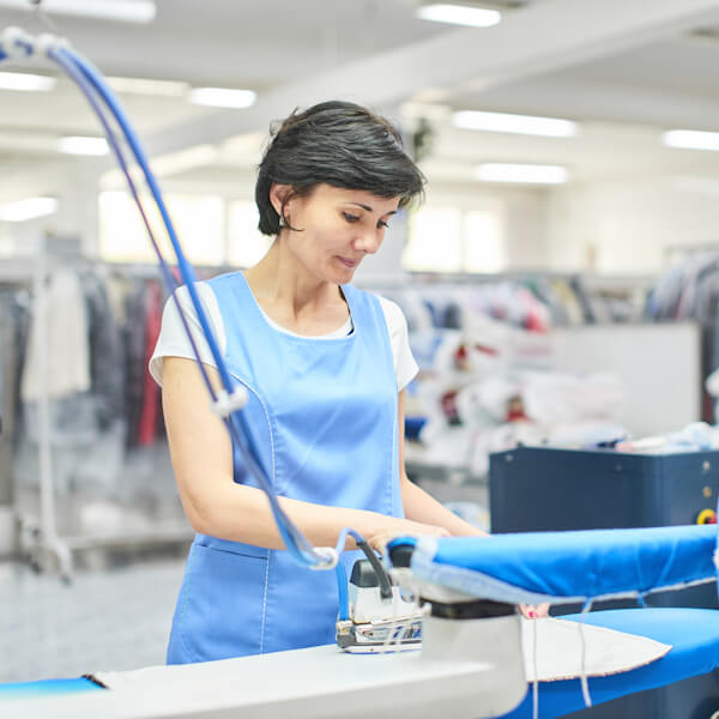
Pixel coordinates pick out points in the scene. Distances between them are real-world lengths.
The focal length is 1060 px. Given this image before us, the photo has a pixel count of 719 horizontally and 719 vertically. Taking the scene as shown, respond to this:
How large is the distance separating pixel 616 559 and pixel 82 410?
4.53 meters

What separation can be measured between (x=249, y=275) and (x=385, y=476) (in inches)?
13.3

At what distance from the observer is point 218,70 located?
7.73 metres

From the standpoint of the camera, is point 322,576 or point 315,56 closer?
point 322,576

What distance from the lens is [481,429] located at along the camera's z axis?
12.7 ft

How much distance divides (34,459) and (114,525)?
930 mm

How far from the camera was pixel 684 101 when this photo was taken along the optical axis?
31.3 ft

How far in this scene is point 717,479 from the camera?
186 centimetres

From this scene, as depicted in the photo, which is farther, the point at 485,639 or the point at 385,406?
the point at 385,406

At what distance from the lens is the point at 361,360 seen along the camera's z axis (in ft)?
4.86

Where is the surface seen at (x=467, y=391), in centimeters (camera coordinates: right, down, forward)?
(40, 12, 392)

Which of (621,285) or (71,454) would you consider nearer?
(71,454)

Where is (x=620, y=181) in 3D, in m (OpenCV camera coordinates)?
(3.47, -2.37, 14.13)

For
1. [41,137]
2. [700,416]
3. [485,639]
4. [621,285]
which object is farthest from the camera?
[41,137]

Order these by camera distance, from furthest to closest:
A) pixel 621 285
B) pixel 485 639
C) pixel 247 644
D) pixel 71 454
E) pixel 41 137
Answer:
pixel 41 137 → pixel 621 285 → pixel 71 454 → pixel 247 644 → pixel 485 639

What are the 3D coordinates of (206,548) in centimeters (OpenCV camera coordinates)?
(-20, 25, 142)

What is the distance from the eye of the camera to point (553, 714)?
1207 mm

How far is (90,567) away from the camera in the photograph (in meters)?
5.48

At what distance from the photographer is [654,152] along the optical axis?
41.7ft

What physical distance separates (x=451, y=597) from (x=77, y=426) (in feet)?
14.9

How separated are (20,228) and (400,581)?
13.8 m

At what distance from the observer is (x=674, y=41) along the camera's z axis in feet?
25.1

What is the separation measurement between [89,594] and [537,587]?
13.6 feet
